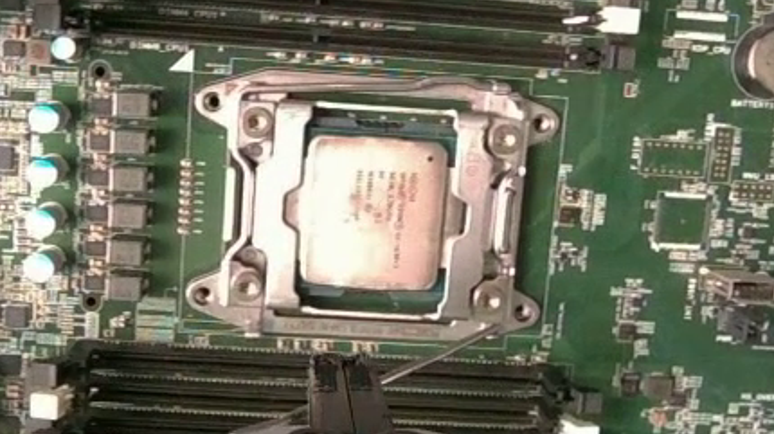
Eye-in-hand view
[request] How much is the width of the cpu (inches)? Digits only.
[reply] 1.7
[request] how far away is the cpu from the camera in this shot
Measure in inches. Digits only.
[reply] 8.0
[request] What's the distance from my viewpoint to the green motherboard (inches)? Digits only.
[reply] 8.4
